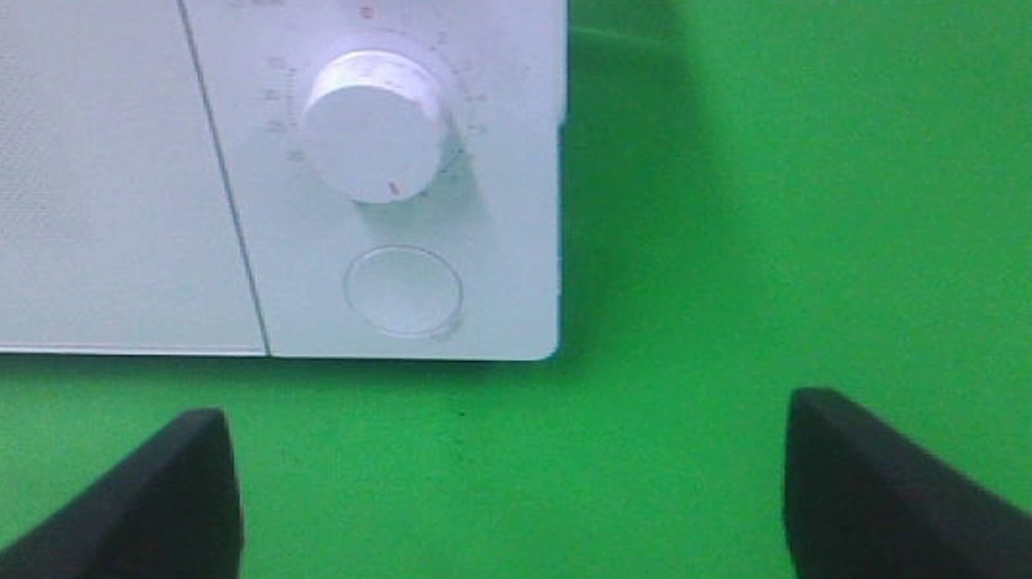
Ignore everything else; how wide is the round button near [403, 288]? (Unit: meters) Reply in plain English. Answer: Width-wise, the round button near [403, 288] comes in at 0.035 meters.
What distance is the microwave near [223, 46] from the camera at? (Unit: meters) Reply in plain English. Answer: Relative to the camera, the microwave near [223, 46] sits at a depth of 0.244 meters.
